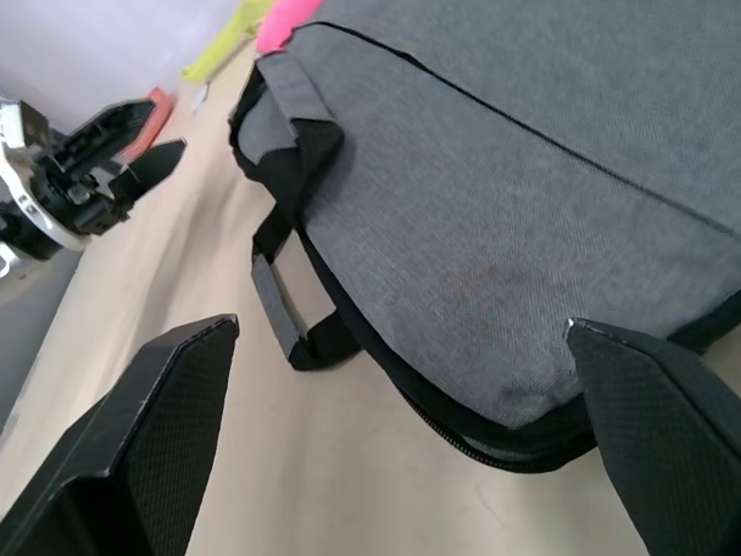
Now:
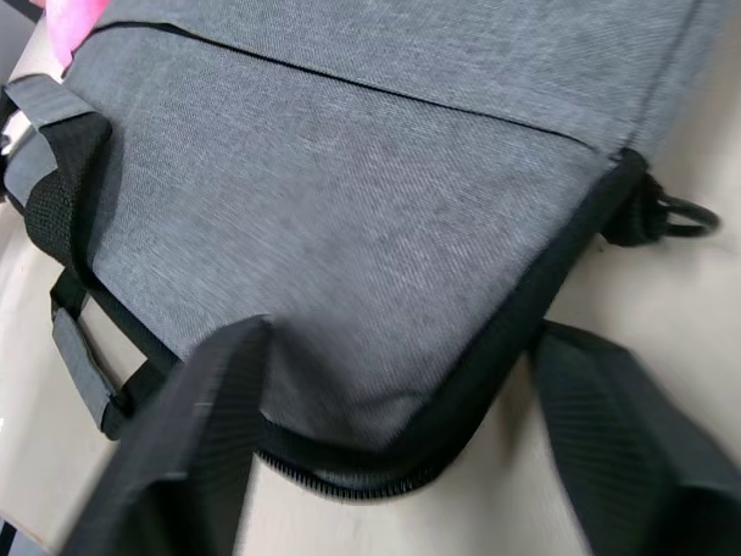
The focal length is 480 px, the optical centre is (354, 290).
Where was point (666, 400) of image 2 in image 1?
on the gripper
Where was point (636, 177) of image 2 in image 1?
out of view
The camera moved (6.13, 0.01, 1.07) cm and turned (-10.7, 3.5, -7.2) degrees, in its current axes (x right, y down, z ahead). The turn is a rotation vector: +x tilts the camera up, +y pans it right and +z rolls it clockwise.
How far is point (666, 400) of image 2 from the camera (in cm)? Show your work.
Match in image 1: it moves with the camera, so can't triangulate
Estimated depth ≈ 6.9 cm
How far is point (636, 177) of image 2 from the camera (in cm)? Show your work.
Match in image 1: out of view, so can't triangulate
Estimated depth ≈ 9.0 cm
